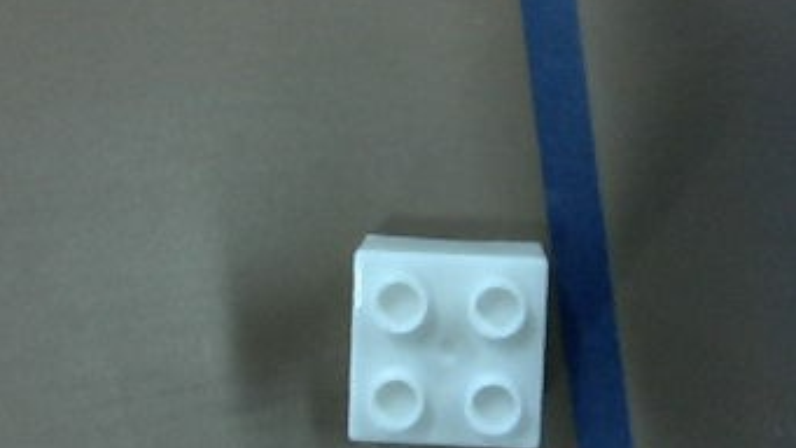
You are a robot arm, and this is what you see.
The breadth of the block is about 31 millimeters.
